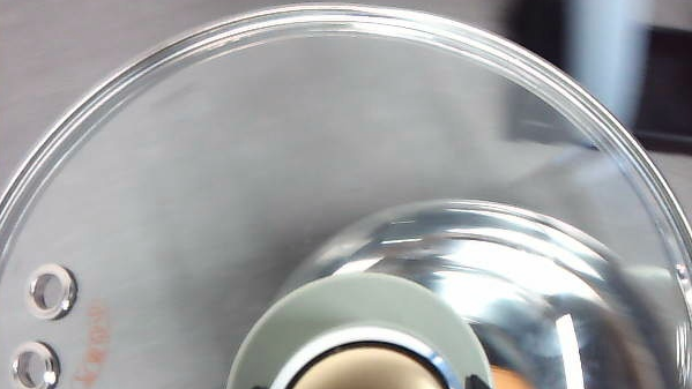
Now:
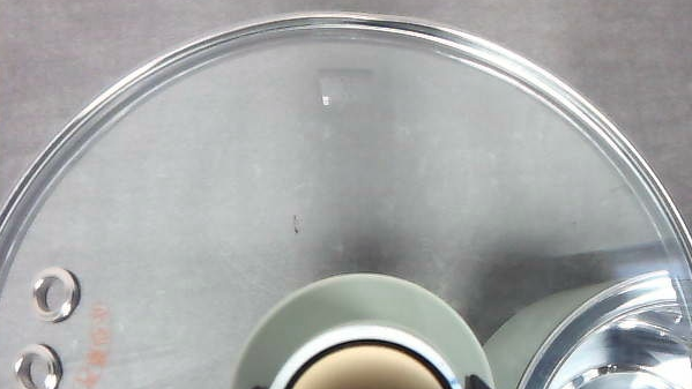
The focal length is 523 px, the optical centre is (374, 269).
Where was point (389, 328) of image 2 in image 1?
moved
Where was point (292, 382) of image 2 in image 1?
moved
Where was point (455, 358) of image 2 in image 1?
moved
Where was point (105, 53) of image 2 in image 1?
out of view
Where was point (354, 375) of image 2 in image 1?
moved
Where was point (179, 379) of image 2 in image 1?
out of view
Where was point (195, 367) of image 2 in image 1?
out of view
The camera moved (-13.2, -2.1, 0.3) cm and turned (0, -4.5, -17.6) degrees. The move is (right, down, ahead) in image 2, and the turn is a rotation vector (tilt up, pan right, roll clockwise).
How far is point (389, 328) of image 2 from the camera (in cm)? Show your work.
In image 1: it moved, so can't triangulate
Depth by eye ≈ 10.8 cm
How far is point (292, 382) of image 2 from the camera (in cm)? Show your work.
In image 1: it moved, so can't triangulate
Depth by eye ≈ 10.3 cm
